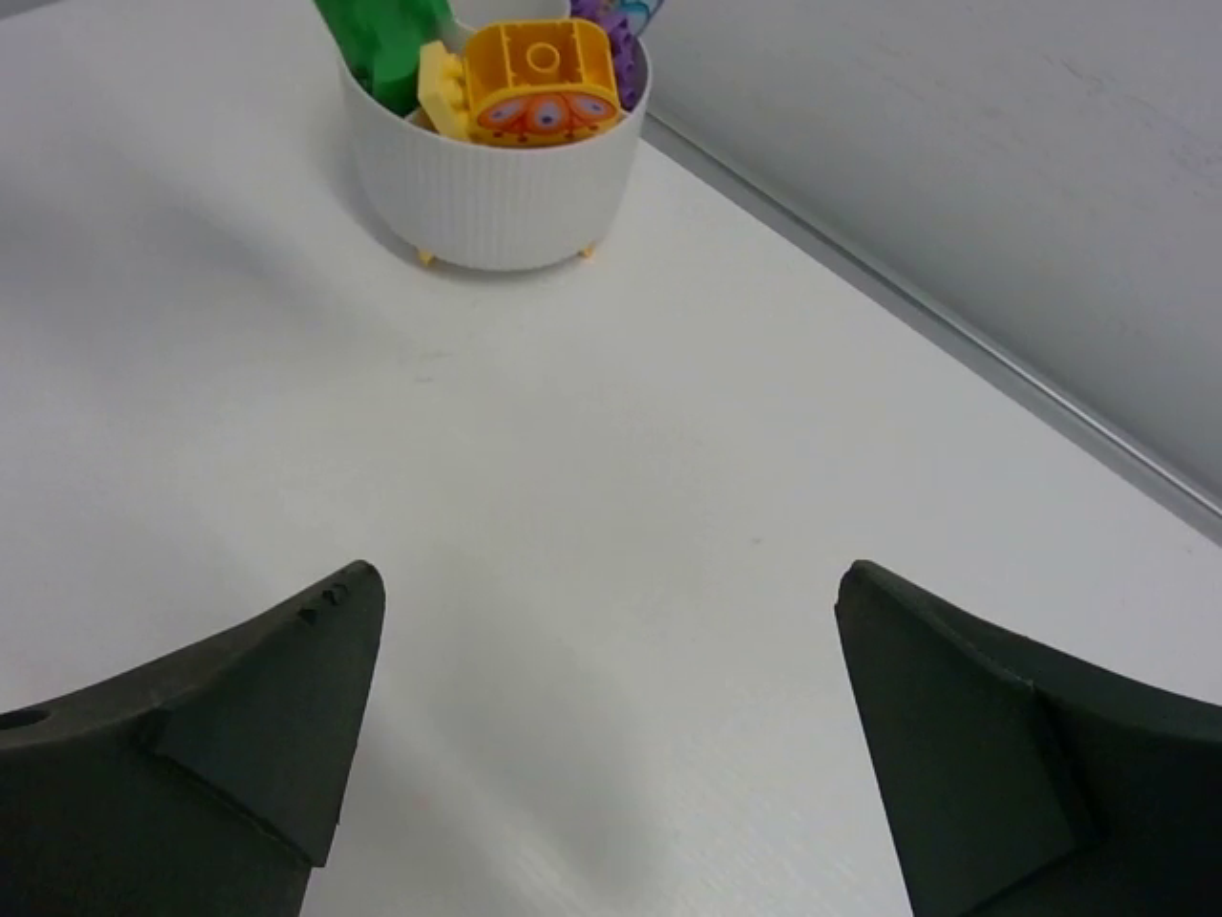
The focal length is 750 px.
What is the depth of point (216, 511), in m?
0.32
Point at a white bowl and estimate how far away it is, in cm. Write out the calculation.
Pixel: (485, 209)
Edge pixels: (359, 173), (635, 154)
Size in the image = √((635 - 359)² + (173 - 154)²) = 277 px
Physical size ≈ 13.4 cm
Depth = focal length · physical size / size in the image = 750 · 13.4 / 277 = 36.3 cm
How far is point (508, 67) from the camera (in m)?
0.30
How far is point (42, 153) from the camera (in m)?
0.40
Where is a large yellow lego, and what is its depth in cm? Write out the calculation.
Pixel: (541, 77)
Edge pixels: (467, 87), (614, 79)
Size in the image = √((614 - 467)² + (87 - 79)²) = 147 px
Physical size ≈ 6.1 cm
Depth = focal length · physical size / size in the image = 750 · 6.1 / 147 = 31.1 cm
